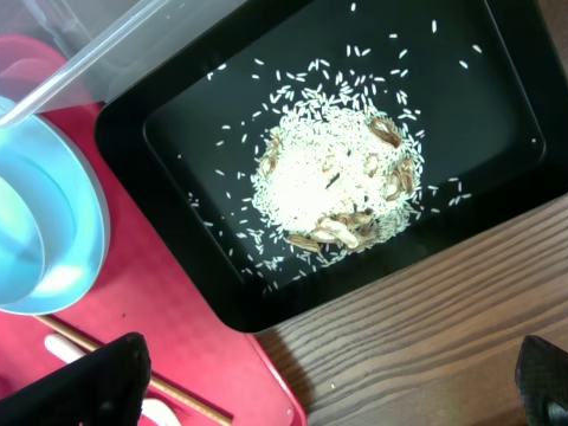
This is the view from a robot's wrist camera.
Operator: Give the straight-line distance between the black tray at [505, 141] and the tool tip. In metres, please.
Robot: Looks like 0.217 m.
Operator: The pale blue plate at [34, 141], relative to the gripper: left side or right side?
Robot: I'd say left.
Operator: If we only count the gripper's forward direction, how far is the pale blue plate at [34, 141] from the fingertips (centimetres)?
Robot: That'd be 21.0 cm.
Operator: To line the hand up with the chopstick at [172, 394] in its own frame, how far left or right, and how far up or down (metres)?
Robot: Go 0.151 m to the left and 0.233 m down.
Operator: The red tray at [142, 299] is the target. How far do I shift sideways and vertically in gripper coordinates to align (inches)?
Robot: To line the gripper up with the red tray at [142, 299] in its own frame, it should move 6.6 in to the left and 5.4 in down.
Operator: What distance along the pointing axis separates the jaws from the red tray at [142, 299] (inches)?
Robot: Roughly 7.8 in ahead of the tips.
